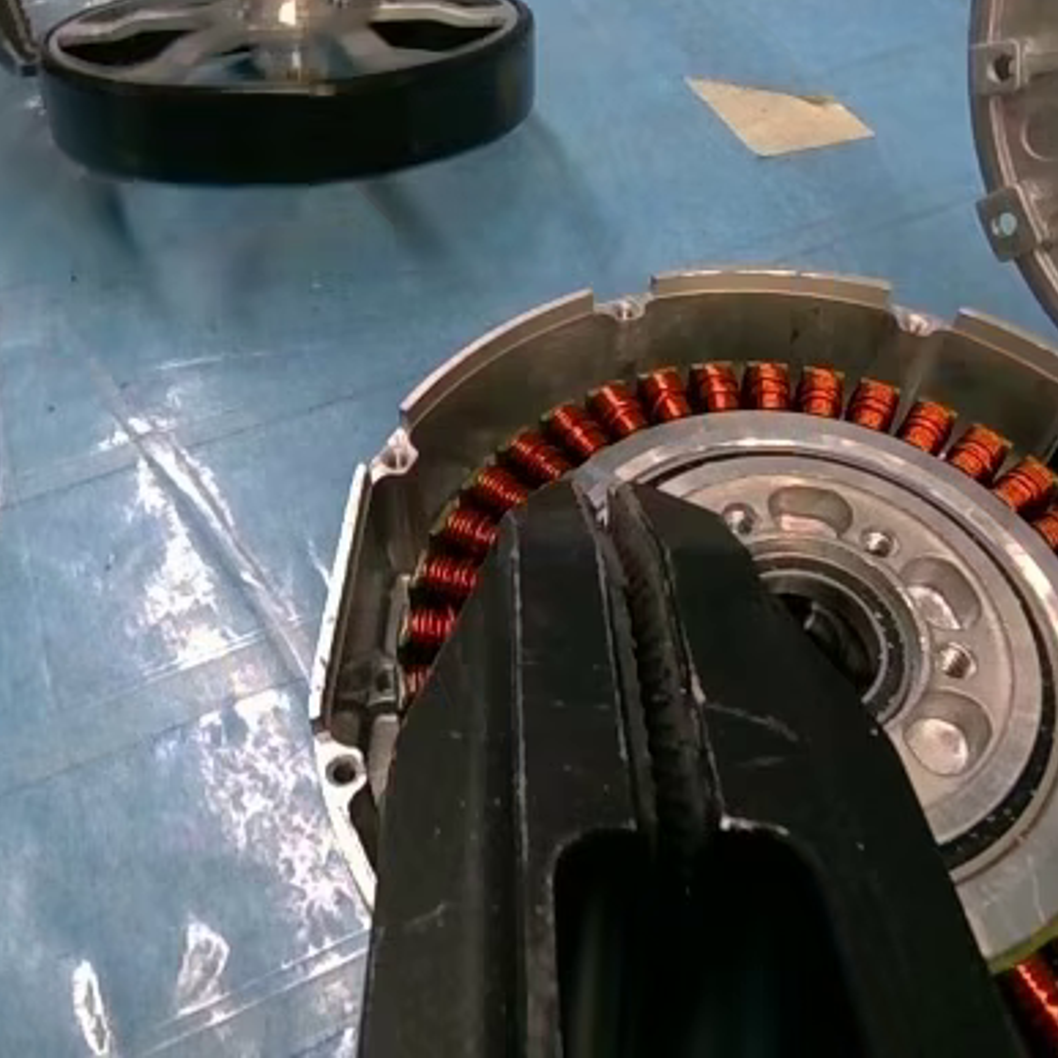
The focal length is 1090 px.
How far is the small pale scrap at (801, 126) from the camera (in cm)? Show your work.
Physical size: about 3.0 cm
Edges: (721, 115), (870, 136)
Size in pixels = sqrt((870 - 721)^2 + (136 - 115)^2) = 150 px
Depth = focal length * physical size / size in pixels = 1090 * 3.0 / 150 = 21.8 cm
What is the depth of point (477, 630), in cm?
7.5
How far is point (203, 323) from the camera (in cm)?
18.0
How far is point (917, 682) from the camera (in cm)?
10.2
